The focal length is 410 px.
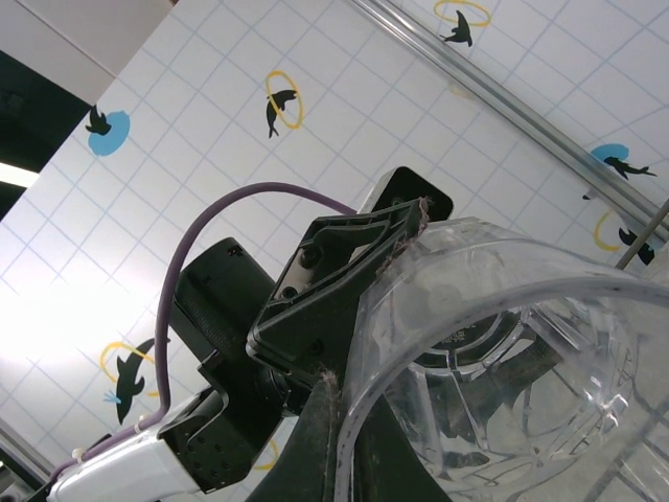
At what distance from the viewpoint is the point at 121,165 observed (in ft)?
2.496

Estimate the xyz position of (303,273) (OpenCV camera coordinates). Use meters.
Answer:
(-0.015, 0.010, 0.182)

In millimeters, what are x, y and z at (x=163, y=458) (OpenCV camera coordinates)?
(-128, 151, 295)

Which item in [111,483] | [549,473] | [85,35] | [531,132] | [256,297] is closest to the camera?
[549,473]

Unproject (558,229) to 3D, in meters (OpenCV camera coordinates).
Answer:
(0.391, -0.039, 0.723)

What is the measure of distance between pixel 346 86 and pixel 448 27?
19.7cm

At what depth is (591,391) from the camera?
0.498ft

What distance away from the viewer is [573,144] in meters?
0.693

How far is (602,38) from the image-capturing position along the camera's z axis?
495mm

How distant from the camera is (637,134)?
0.583 metres

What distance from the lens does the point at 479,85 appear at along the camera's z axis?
0.712 m

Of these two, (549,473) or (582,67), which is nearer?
(549,473)

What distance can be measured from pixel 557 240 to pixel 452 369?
650 mm

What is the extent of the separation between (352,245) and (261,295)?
10.1cm

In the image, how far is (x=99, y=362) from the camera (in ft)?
2.473

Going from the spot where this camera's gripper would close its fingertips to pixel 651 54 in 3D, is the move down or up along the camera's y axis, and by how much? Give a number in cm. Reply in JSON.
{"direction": "up", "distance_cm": 26.3}

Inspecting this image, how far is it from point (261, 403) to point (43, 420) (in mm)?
728

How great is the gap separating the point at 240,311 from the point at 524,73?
613 mm

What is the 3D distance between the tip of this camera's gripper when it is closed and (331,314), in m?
0.055

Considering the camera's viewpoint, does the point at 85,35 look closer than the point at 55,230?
No

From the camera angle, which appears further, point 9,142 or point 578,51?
point 9,142

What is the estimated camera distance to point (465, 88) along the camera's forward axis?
730 mm

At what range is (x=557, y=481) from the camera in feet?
0.509

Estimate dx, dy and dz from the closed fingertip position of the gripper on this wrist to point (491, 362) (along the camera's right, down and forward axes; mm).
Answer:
(61, 11, 73)

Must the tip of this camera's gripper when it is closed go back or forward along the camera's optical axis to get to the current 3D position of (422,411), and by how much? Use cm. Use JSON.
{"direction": "forward", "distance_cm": 7.8}

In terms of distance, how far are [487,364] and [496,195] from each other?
62.0cm

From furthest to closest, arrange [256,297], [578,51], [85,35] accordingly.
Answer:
[85,35] → [578,51] → [256,297]
